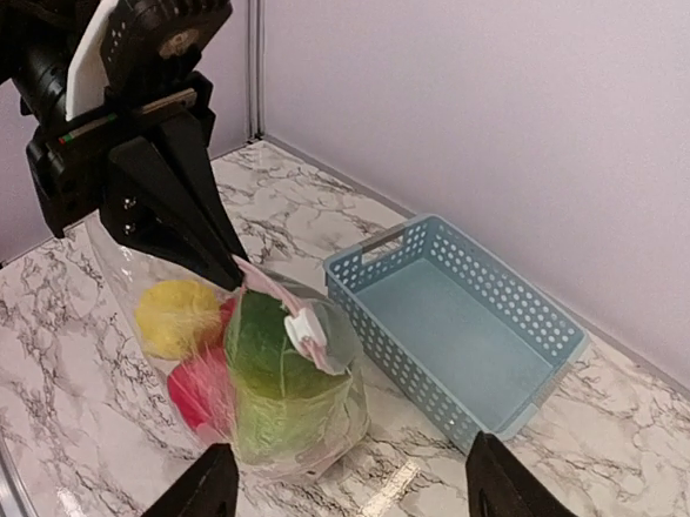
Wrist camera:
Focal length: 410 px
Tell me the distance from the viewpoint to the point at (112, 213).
17.3 cm

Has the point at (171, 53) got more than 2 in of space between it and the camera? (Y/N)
Y

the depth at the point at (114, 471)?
34.7 cm

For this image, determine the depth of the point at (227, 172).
77.8 cm

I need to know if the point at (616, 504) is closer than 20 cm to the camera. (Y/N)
N

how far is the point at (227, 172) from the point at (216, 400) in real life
61.0 cm

